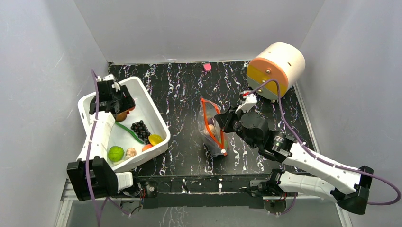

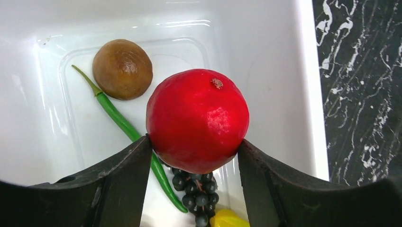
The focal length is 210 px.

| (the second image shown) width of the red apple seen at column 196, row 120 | 65 mm |
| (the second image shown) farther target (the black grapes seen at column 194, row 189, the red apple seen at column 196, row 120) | the black grapes |
